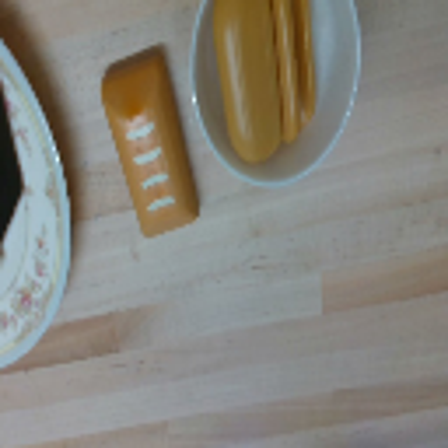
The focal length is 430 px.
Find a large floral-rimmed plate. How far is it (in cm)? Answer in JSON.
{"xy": [26, 229], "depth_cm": 34.6}
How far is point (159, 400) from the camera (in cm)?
42.3
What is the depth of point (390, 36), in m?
0.314
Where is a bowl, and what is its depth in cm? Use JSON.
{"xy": [337, 106], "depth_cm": 30.6}
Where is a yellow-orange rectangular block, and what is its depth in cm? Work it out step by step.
Position in the image: (148, 141)
Edge pixels: (120, 150), (181, 133)
Size in pixels = sqrt((181 - 120)**2 + (150 - 133)**2) = 63 px
Real size ~ 4.5 cm
Depth = focal length * real size / size in pixels = 430 * 4.5 / 63 = 30.7 cm
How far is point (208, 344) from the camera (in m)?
0.404
